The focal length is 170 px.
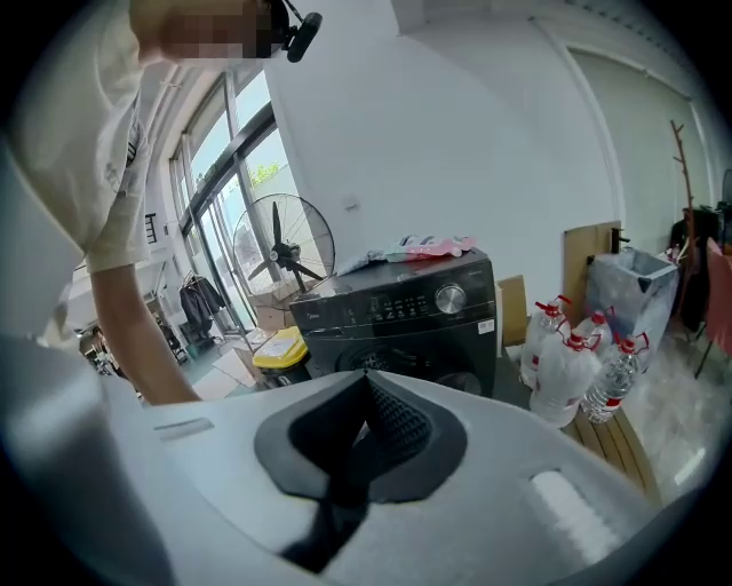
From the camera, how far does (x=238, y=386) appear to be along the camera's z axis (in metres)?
1.441

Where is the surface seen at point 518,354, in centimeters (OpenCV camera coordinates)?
(98.4, 41.9, 86.1)

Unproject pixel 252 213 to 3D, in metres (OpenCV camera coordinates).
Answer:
(-1.350, -0.900, 1.739)

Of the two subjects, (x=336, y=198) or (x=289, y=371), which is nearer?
(x=289, y=371)

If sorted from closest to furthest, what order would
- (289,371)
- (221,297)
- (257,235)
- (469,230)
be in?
1. (289,371)
2. (469,230)
3. (257,235)
4. (221,297)

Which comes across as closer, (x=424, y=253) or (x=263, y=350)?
(x=424, y=253)

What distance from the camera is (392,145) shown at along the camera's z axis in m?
0.863

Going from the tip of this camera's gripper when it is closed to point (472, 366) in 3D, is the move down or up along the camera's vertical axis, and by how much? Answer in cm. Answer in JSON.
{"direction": "down", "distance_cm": 15.1}

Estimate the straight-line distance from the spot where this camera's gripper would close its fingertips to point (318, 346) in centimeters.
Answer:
49.0

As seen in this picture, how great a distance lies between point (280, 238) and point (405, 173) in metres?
0.867

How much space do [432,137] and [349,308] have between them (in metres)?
1.072

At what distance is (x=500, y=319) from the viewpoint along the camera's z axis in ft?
2.761

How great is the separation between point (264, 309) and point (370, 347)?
1.416m

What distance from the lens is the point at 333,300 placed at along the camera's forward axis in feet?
1.499

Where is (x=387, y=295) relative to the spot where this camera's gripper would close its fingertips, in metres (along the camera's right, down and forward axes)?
(0.055, -0.038, 0.286)

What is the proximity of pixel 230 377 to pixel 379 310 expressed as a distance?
230.6 centimetres

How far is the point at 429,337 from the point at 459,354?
9.5cm

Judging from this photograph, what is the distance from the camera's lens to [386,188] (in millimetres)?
980

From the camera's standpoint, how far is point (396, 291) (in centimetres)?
38.1

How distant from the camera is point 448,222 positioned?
936 millimetres

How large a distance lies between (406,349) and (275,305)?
130.8 cm

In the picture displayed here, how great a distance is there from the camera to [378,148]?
894 millimetres

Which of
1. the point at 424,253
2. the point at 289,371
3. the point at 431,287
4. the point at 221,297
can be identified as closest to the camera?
the point at 431,287

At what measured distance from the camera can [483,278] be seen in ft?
1.042

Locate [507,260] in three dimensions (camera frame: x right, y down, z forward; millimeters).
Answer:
(868, -178, 883)

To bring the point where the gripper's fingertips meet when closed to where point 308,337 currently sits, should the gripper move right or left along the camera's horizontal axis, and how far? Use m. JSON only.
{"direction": "left", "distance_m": 0.189}

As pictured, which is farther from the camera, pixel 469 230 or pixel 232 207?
pixel 232 207
